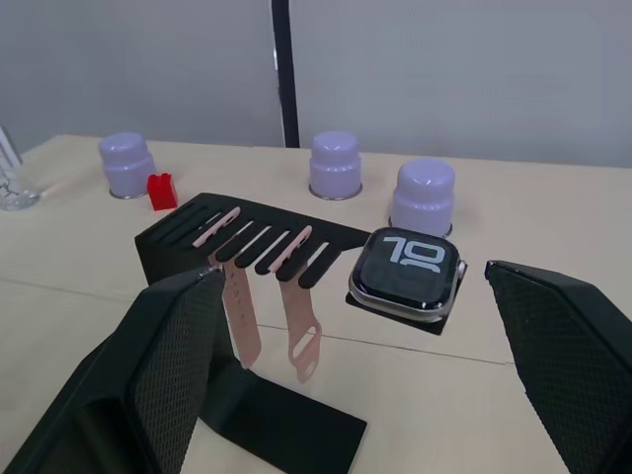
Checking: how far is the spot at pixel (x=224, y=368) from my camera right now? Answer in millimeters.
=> 310mm.
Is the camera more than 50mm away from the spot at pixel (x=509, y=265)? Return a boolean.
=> True
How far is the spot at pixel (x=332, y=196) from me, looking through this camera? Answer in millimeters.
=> 519mm.
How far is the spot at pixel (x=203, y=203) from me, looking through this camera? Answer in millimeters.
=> 212mm.
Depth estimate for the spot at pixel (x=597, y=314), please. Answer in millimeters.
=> 67mm.
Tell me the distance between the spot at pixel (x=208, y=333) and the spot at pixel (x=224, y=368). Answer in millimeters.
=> 239mm.
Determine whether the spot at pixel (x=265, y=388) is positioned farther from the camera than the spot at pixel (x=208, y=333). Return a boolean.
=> True
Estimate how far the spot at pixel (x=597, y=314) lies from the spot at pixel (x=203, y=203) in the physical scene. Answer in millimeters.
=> 185mm.
